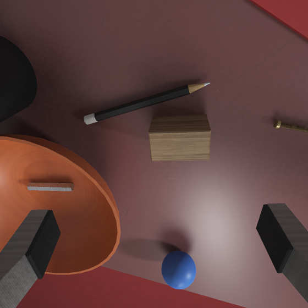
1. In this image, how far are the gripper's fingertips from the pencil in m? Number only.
0.12
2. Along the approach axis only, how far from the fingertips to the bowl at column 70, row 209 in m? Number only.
0.13
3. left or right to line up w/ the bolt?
right
